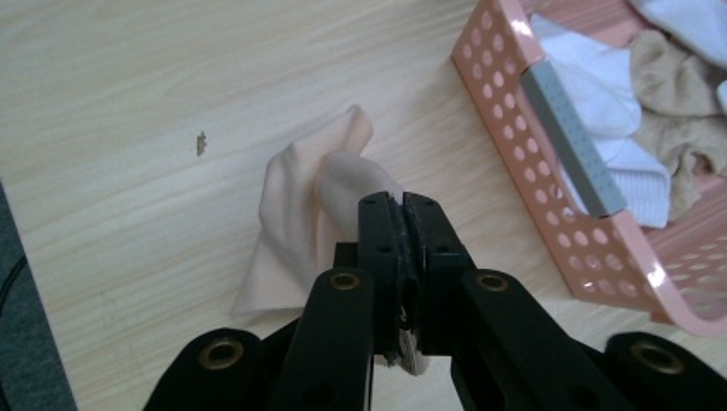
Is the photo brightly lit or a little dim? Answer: A little dim
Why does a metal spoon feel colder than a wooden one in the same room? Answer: Metal conducts heat away from your hand faster than wood does.
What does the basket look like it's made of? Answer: Pink plastic
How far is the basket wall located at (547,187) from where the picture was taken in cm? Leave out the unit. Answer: 22.1
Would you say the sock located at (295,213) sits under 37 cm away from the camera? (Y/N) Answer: Y
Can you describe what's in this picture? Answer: A black gripper is over a pale beige sock-like cloth on a light wood-look table, beside a pink basket holding white and beige socks.
